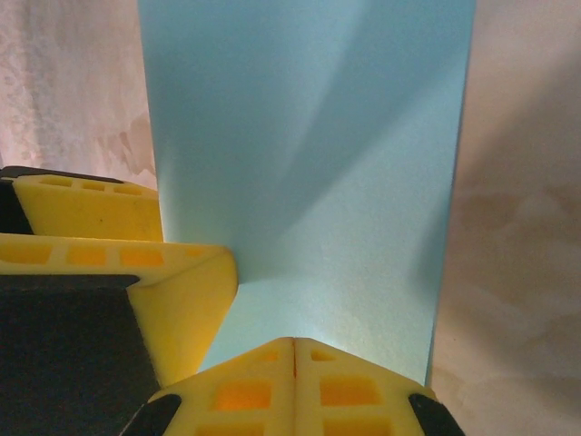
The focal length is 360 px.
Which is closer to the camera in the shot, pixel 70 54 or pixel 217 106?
pixel 217 106

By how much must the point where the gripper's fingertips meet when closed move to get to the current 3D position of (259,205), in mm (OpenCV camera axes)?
(-10, -40, 9)

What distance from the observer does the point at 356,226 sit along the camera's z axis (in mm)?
86

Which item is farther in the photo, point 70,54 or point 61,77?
point 61,77

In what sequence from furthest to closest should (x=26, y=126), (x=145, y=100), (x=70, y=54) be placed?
(x=26, y=126)
(x=70, y=54)
(x=145, y=100)

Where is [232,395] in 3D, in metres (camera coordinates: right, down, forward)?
(-0.011, 0.034, 0.070)

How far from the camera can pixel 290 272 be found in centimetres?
10.3

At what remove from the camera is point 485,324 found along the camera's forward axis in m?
0.07

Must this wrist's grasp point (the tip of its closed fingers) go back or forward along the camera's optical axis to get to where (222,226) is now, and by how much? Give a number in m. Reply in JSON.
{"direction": "forward", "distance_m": 0.017}

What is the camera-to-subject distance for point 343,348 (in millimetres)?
98

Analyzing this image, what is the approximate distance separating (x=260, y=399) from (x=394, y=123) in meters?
0.06

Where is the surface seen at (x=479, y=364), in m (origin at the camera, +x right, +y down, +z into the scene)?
(0.038, 0.029, 0.072)

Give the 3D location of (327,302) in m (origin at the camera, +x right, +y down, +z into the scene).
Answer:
(0.010, 0.022, 0.098)

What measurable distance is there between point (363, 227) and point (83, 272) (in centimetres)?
6.2

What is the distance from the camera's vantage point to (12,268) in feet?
0.23

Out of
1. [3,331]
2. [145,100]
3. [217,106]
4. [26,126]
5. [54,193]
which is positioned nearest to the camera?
[3,331]

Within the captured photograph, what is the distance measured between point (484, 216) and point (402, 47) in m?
0.04

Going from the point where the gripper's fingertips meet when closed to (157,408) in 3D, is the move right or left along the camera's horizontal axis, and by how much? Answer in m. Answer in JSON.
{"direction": "left", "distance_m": 0.023}

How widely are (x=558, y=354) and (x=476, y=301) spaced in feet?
0.05

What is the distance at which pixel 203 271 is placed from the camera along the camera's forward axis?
0.09m

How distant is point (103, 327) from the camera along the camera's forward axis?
0.233ft

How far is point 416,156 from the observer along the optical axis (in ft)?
0.24

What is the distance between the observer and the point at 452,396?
0.08 metres

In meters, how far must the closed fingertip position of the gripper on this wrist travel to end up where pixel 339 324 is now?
0.01

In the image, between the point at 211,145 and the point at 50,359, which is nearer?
the point at 50,359

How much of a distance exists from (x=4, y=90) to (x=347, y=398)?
1.654 ft

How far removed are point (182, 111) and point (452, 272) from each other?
8.6 centimetres
